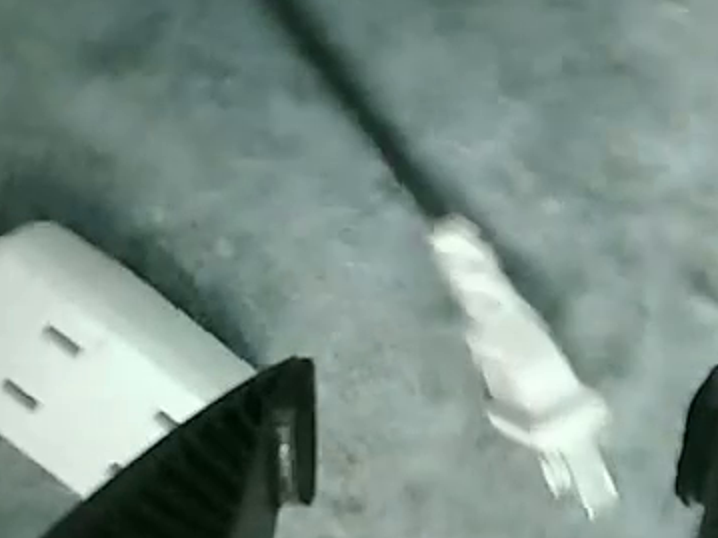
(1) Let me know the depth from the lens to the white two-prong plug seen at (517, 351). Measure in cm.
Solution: It's roughly 16.0 cm from the lens.
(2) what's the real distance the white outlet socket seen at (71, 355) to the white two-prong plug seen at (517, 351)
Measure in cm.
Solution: Approximately 7.5 cm.
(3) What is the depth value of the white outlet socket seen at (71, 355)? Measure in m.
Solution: 0.151 m.
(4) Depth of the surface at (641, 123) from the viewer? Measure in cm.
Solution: Approximately 15.8 cm.
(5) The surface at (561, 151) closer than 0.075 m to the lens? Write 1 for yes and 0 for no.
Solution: 0
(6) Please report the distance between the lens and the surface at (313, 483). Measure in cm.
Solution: 12.4 cm, roughly.
